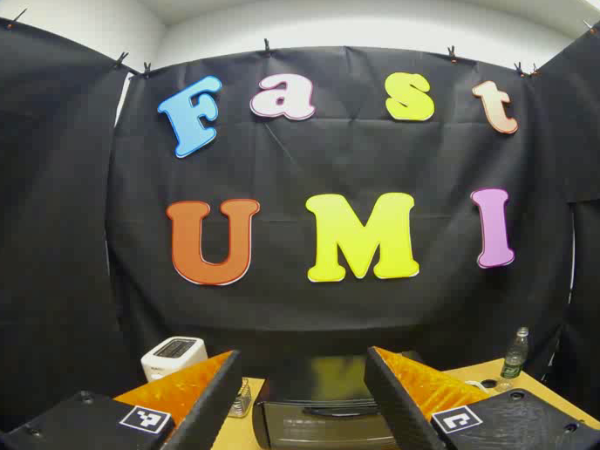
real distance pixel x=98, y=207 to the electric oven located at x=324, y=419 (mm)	908
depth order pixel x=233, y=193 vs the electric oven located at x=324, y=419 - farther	pixel x=233, y=193
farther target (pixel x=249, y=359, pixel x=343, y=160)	pixel x=343, y=160
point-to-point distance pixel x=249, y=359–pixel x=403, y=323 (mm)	458
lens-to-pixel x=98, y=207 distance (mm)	743
